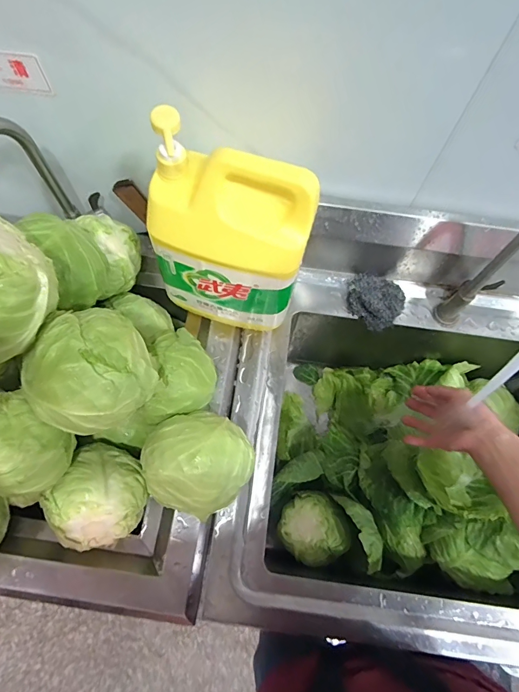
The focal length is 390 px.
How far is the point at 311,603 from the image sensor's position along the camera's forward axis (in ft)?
1.689

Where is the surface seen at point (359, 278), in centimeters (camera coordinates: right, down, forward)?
(17.2, -11.3, 68.7)

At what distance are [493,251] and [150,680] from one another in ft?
4.638

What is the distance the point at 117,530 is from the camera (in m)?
0.490

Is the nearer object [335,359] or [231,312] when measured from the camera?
[231,312]

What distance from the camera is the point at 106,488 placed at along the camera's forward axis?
473 millimetres

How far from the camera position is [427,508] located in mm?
669

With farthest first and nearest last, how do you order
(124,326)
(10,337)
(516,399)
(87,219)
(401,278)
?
(516,399)
(401,278)
(87,219)
(124,326)
(10,337)

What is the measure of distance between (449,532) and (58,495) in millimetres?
614

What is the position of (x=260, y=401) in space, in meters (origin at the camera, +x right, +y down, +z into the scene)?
(0.001, 0.089, 0.608)

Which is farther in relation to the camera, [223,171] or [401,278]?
[401,278]

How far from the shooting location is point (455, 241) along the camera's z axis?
2.045ft

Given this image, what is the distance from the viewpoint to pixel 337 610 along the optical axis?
0.510 meters

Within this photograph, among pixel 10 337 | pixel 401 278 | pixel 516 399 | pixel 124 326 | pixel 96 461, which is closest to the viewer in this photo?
pixel 10 337

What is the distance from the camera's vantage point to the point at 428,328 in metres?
0.678

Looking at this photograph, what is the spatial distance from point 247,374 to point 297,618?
1.152 ft

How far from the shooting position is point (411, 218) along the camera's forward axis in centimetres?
59.8

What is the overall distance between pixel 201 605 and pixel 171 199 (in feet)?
1.711

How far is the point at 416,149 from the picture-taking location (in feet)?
1.787

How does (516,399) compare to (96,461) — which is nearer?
(96,461)

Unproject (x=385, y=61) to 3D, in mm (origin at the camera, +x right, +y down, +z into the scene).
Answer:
(146, -328, 486)

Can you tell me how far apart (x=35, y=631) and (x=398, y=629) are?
116.3 centimetres

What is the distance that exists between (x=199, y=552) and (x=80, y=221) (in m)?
0.498
